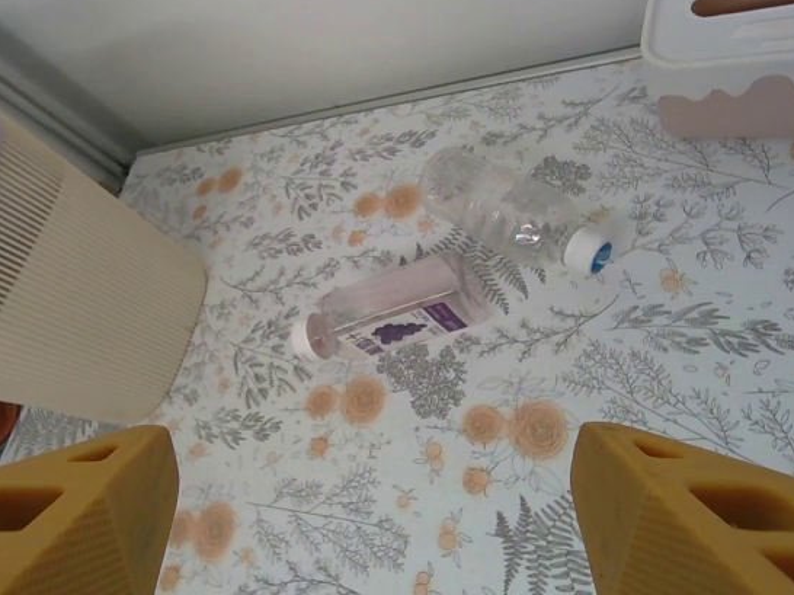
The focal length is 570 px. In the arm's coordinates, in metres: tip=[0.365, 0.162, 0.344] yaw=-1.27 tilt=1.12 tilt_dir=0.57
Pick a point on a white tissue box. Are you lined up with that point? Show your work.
White tissue box: pixel (748, 42)
Going straight down, the gripper lands at: (644, 577)
Offset right in the image ~ 0.147 m
Offset up in the image ~ 0.287 m
Image right, in the arm's axes = (cos(yaw), sin(yaw)) = (cos(-1.27), sin(-1.27)) = (0.296, -0.955)
Image up, in the arm's axes = (-sin(yaw), cos(yaw)) = (0.955, 0.296)
Move = offset right * image right + offset up * image up = 0.147 * (0.296, -0.955) + 0.287 * (0.955, 0.296) = (0.318, -0.055) m
New position = tip + move = (0.365, 0.162) + (0.318, -0.055) = (0.683, 0.107) m
Length of the move = sqrt(0.318**2 + (-0.055)**2) = 0.323 m
Lined up (within 0.02 m)? 0.323 >= 0.02, so no
